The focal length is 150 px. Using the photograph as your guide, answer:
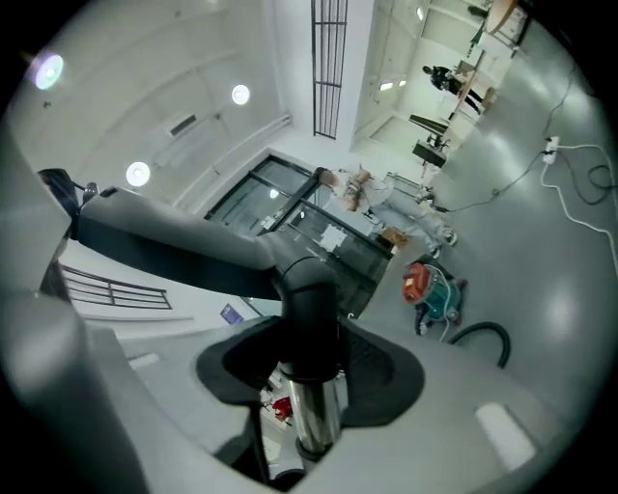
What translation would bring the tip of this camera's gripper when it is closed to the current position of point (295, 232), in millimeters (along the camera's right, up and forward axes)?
(-312, 375, 3115)

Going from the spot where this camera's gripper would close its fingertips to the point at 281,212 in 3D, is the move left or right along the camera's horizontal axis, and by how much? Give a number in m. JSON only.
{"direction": "left", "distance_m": 0.668}

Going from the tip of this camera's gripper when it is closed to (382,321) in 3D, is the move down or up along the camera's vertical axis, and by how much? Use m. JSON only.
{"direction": "down", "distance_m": 0.944}

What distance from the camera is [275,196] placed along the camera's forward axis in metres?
3.682

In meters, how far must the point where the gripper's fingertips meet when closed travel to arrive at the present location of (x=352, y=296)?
2.880

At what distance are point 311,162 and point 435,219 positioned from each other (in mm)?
3320

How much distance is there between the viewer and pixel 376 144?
3.931m

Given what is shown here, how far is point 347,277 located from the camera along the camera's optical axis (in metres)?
2.826

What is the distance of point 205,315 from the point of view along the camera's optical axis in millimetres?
2355

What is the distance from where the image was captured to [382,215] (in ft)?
4.999

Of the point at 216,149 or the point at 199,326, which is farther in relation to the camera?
the point at 216,149

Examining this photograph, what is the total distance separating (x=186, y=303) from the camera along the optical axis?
7.960 feet

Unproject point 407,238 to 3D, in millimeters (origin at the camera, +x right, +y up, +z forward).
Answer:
(1897, 150, 2551)

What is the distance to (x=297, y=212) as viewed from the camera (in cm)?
340.3

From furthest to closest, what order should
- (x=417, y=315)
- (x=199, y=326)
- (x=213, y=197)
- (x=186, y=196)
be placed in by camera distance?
(x=213, y=197)
(x=186, y=196)
(x=199, y=326)
(x=417, y=315)

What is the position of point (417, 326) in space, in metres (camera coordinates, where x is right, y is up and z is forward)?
(0.716, -0.536, 0.769)

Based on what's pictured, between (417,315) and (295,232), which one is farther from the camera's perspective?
(295,232)

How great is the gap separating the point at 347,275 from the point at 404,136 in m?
5.734

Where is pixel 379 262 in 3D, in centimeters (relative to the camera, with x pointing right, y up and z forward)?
(147.2, -34.9, 289.4)

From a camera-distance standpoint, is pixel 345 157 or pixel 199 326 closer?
pixel 199 326

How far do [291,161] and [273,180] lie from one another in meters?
0.795

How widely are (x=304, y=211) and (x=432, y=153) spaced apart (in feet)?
13.538

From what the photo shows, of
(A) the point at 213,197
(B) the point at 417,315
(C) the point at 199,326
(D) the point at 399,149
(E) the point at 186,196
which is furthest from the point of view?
(D) the point at 399,149

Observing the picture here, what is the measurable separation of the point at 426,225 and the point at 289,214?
2.756 meters

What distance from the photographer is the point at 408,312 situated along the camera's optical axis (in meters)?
1.303

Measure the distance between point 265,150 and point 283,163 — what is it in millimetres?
716

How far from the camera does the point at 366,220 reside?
10.840 feet
